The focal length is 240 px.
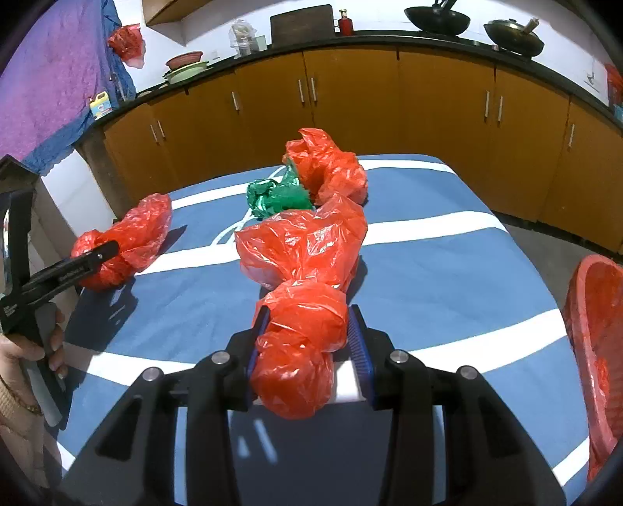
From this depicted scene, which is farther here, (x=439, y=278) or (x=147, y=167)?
(x=147, y=167)

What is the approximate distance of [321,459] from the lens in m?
0.096

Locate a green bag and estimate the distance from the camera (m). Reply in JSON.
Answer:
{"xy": [276, 198], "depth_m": 0.227}

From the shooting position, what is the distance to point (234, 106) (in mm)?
1010

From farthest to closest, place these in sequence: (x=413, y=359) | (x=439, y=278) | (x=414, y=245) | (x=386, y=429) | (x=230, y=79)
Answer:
1. (x=230, y=79)
2. (x=414, y=245)
3. (x=439, y=278)
4. (x=386, y=429)
5. (x=413, y=359)

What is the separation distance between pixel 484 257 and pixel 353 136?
0.906 metres

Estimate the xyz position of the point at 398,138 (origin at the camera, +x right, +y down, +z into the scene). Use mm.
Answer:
(361, -471, 849)

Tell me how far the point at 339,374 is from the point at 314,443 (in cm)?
4.7

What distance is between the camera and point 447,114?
2.230 feet

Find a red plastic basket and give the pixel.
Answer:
(595, 350)

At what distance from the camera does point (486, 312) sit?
5.52 inches

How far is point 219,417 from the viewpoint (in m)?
0.050

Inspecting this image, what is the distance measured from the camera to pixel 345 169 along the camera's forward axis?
8.63 inches

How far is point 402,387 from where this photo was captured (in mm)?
61

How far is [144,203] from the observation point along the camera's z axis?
0.742 ft

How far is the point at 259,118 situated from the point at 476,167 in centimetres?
101.6

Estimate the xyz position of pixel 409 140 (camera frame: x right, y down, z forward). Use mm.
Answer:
(402, -460, 835)

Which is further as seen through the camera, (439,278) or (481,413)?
(439,278)

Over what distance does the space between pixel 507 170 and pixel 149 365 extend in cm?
117.9
